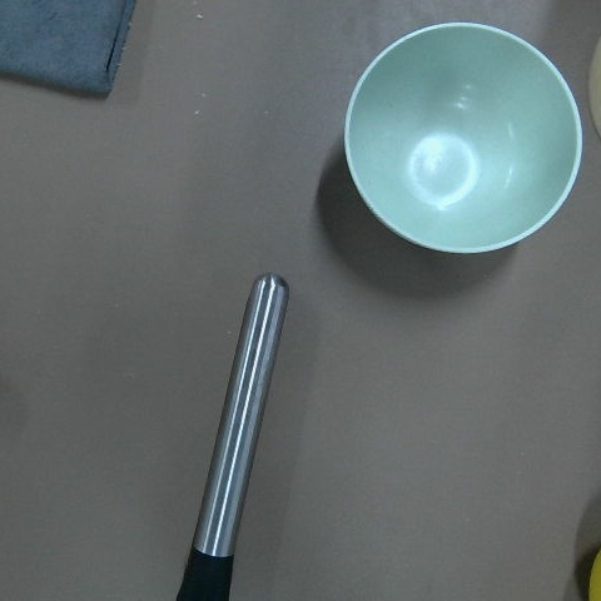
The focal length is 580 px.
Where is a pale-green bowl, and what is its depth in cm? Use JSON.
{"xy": [463, 125], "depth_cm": 37.1}
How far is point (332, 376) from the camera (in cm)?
37.2
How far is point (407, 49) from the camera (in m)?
0.338
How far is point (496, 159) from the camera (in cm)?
36.7
